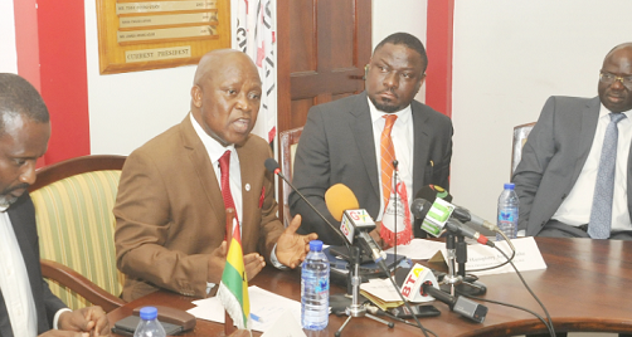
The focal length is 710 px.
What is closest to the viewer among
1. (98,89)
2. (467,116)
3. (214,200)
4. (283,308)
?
(283,308)

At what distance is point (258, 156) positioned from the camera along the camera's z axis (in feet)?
9.06

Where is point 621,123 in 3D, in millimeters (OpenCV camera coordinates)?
(1544, -226, 3615)

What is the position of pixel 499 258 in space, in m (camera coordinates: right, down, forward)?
(0.67, 0.33, 2.63)

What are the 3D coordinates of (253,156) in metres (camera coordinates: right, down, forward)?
(-0.24, -0.05, 2.75)

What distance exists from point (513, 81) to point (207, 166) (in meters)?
3.85

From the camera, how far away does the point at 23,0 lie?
3158mm

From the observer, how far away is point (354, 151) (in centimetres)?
337

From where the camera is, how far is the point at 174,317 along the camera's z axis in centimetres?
193

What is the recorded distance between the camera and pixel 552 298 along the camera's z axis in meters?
2.31

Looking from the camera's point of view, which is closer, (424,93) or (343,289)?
(343,289)

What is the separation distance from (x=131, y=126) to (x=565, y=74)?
11.1 feet

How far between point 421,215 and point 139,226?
3.02ft

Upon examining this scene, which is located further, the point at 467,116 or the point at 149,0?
the point at 467,116

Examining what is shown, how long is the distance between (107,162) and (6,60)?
2.27ft

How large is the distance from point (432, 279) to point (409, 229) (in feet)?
1.97

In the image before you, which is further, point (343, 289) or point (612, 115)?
point (612, 115)

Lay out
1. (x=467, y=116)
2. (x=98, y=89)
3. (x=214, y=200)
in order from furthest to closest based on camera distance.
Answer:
(x=467, y=116)
(x=98, y=89)
(x=214, y=200)

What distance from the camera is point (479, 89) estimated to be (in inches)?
235

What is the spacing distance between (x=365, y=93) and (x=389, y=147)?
1.00ft

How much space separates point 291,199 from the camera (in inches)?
128

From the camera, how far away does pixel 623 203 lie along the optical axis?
3525 mm

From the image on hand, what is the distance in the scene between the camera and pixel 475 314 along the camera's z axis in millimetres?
2081
